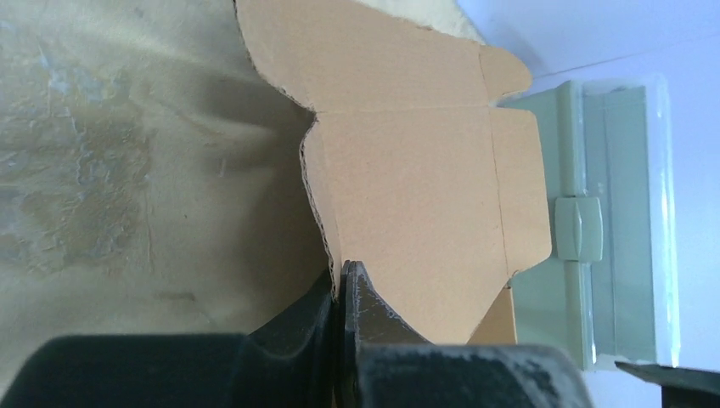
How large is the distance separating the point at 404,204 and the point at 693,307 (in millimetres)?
679

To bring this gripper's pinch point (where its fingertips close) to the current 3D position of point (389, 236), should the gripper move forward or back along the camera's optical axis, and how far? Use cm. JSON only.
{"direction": "forward", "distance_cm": 7.0}

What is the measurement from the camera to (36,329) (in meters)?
0.123

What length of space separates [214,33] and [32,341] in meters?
0.150

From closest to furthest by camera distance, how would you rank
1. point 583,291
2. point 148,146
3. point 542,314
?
point 148,146, point 583,291, point 542,314

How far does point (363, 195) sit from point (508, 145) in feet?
0.742

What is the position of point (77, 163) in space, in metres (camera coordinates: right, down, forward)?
(-0.107, -0.016, 0.134)

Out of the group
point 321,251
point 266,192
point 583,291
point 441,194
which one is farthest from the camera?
point 583,291

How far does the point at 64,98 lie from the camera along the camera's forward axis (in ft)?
0.432

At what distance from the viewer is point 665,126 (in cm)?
47.1

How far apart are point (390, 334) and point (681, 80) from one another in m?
0.826

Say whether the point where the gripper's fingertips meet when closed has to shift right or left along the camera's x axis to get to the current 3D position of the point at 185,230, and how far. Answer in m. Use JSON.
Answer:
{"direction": "left", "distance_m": 0.075}

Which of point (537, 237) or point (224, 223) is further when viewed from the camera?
point (537, 237)

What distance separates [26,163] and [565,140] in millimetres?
565

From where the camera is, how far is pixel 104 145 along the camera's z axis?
141 mm

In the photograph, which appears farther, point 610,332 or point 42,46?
point 610,332

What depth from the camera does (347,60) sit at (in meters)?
0.206

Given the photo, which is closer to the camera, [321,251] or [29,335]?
[29,335]

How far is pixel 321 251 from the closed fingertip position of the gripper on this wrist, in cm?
9.4

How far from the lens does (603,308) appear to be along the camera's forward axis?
514 mm

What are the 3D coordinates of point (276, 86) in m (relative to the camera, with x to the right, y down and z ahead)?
(-0.040, -0.054, 0.161)

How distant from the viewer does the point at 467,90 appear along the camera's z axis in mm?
328

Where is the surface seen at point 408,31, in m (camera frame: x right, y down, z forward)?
(0.031, -0.125, 0.258)

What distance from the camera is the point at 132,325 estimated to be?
0.481 feet

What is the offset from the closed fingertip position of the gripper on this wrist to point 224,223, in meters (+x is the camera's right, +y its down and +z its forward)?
(-0.063, -0.016, 0.034)

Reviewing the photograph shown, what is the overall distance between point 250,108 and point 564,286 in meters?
0.508

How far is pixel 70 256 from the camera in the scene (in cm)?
13.1
